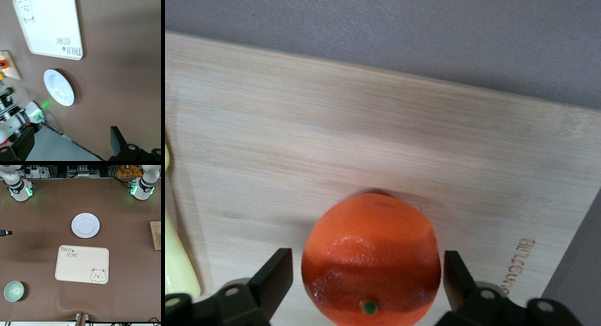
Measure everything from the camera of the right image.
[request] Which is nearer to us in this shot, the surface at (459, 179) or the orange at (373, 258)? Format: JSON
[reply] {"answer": "orange at (373, 258)"}
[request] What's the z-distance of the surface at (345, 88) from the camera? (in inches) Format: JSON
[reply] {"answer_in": 5.6}
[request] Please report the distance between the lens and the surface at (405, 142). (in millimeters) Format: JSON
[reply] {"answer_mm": 151}
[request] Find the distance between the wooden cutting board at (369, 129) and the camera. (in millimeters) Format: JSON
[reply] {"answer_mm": 150}
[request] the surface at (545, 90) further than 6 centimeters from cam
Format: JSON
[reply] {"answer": true}
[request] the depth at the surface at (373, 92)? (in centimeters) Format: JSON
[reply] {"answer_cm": 14.2}
